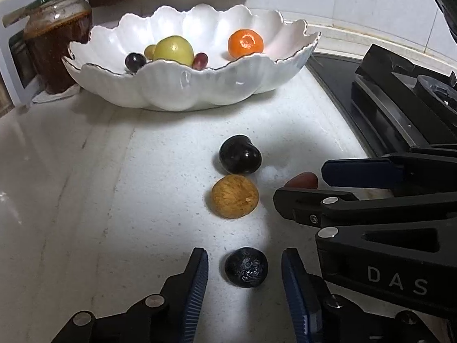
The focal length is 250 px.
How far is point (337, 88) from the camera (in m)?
0.274
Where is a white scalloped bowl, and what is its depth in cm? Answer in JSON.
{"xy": [164, 86], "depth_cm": 16.0}
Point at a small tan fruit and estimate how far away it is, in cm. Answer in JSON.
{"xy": [234, 195], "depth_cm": 14.0}
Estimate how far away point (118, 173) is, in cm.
17.4
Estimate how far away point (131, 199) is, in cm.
15.9
